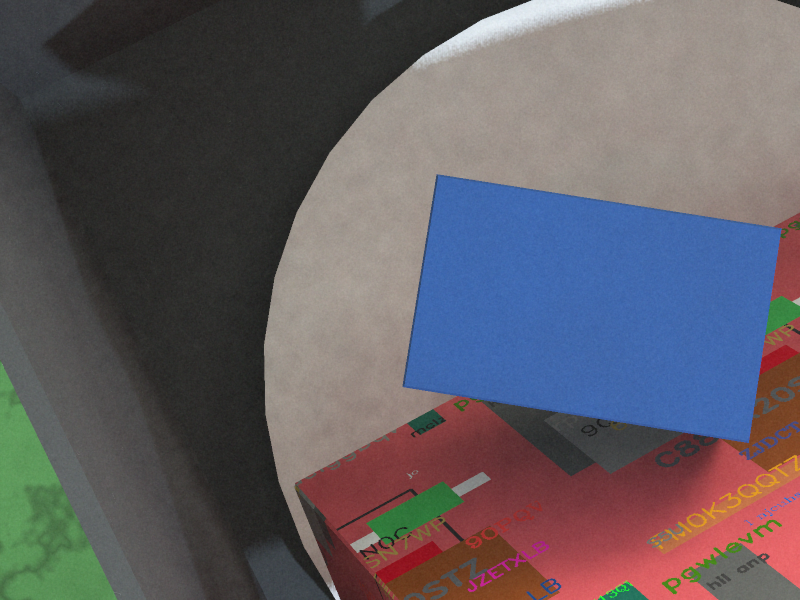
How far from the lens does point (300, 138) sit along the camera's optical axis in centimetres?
62.3

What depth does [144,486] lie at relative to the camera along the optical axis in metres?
0.473

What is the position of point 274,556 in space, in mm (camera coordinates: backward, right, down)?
(-614, -40, 83)

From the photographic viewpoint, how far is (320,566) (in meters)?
0.592

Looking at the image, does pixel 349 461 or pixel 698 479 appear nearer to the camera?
pixel 698 479

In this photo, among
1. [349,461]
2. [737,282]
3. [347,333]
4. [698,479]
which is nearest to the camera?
[737,282]

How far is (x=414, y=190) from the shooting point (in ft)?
1.998

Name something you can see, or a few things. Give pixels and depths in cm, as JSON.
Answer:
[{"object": "block", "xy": [592, 308], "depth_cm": 43.7}]

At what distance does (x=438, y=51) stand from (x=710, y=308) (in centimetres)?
19.4

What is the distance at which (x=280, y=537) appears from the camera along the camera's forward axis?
61.5cm

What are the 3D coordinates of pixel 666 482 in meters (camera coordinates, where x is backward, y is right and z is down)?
(-0.470, 0.066, 0.045)

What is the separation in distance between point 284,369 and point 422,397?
47mm

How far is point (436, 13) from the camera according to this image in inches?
24.61

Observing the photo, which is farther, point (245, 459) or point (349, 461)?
point (245, 459)

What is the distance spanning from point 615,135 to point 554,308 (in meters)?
0.191

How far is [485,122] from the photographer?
2.002 feet

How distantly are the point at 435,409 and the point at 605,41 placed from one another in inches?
5.81

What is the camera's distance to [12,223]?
1.551 ft
